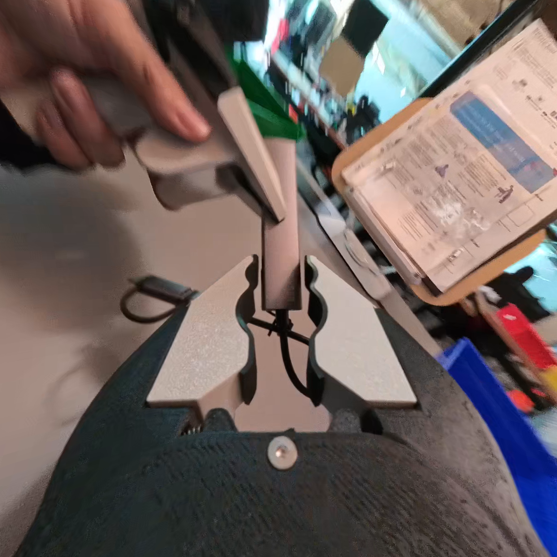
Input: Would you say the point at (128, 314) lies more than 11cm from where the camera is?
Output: Yes.
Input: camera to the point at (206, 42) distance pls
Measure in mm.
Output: 115mm.
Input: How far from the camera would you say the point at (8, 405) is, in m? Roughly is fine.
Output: Roughly 0.13m.
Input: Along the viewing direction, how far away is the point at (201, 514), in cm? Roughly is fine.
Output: Roughly 4cm from the viewpoint.
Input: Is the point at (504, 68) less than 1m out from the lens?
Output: Yes.
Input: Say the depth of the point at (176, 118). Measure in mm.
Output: It's roughly 120mm from the lens.
